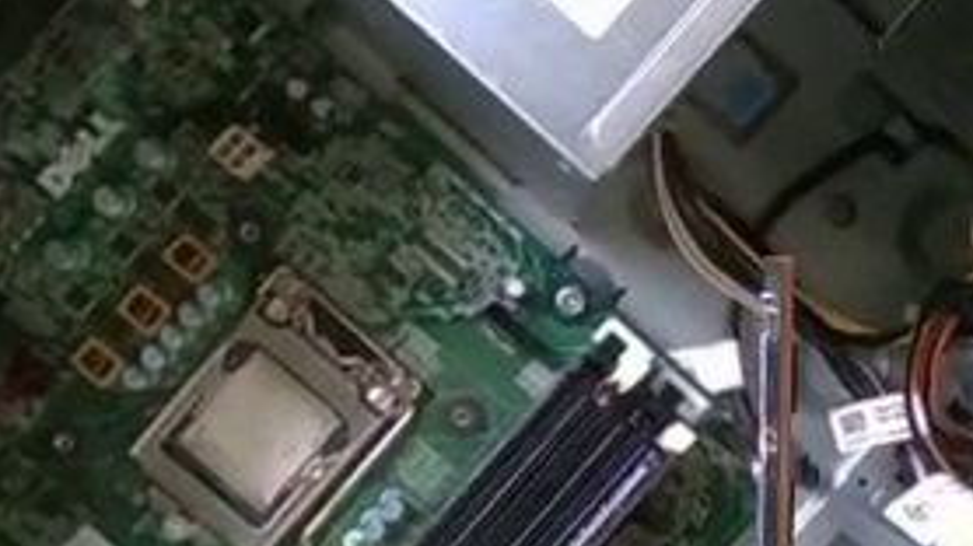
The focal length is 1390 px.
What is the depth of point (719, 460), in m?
0.387
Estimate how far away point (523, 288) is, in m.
0.372
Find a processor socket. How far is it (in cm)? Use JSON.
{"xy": [295, 404], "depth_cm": 37.0}
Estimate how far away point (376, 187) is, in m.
0.373
